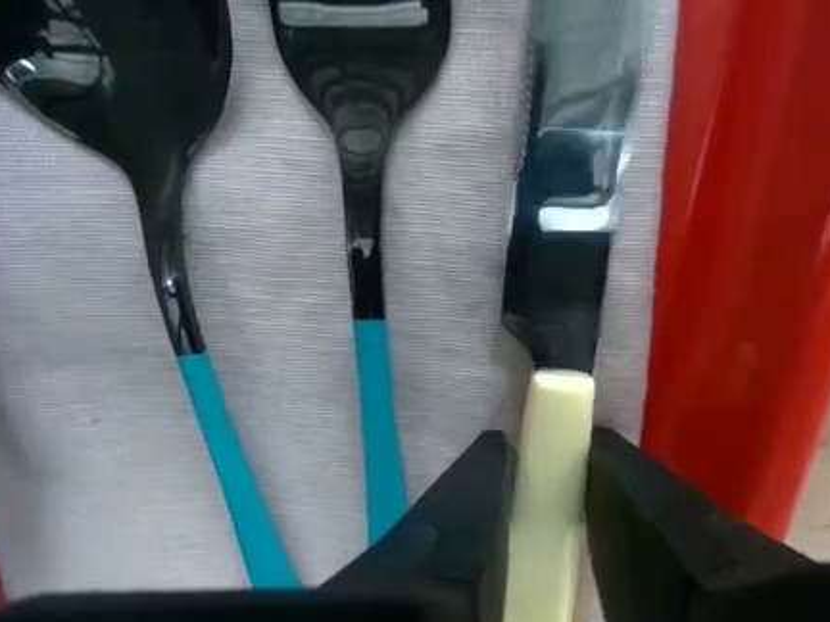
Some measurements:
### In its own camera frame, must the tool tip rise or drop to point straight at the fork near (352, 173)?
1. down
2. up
2

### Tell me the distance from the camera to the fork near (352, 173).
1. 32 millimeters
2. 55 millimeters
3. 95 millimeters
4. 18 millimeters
3

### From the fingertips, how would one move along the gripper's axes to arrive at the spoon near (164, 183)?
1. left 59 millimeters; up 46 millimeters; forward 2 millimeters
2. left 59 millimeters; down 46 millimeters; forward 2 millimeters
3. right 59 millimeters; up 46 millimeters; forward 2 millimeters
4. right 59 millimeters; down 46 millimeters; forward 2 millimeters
1

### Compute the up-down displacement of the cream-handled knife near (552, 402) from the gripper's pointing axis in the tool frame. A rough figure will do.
Up 14 millimeters

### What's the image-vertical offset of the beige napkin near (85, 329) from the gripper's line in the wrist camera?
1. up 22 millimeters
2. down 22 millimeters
1

